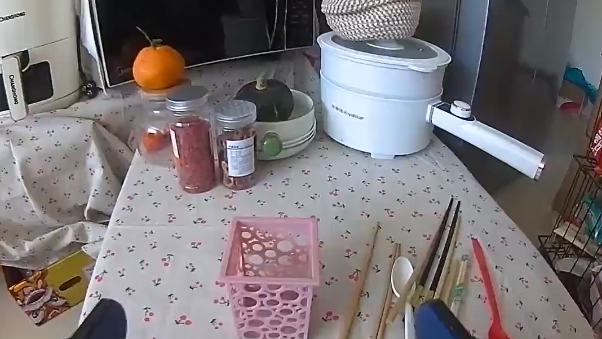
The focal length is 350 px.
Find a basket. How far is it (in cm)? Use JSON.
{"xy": [270, 260], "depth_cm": 33.6}
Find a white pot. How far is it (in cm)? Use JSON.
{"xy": [380, 88], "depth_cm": 48.3}
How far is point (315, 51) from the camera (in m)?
0.81
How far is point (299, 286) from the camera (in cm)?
26.0
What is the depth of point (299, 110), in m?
0.57
